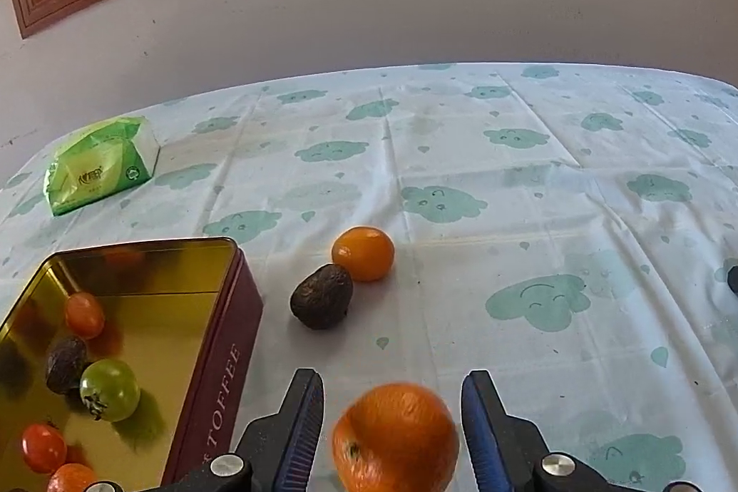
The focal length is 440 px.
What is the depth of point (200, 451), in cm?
17.1
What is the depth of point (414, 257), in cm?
29.9
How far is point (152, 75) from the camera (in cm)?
77.5
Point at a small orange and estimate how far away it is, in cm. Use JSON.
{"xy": [396, 440], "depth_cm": 9.1}
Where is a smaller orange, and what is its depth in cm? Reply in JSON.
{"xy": [68, 482], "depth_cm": 15.3}
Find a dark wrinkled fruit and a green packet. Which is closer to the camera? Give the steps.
Dark wrinkled fruit: at (321, 298), depth ≈ 24.4 cm
Green packet: at (108, 157), depth ≈ 38.8 cm
Comparison: 24.4 < 38.8
Answer: dark wrinkled fruit
